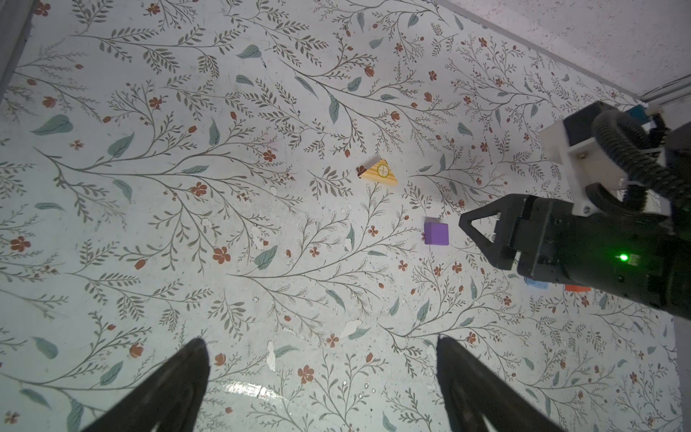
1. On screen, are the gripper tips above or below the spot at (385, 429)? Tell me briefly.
In the picture, the gripper tips are above the spot at (385, 429).
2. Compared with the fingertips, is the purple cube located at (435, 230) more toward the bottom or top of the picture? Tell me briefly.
The purple cube located at (435, 230) is closer to the top edge than the fingertips.
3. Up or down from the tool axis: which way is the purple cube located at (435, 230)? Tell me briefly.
Move the gripper down.
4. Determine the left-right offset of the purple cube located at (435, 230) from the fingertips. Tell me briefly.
Approximately 161 mm to the right.
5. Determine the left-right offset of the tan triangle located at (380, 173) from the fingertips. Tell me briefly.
Approximately 79 mm to the right.
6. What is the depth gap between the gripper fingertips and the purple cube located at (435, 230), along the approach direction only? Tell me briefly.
237 mm forward.
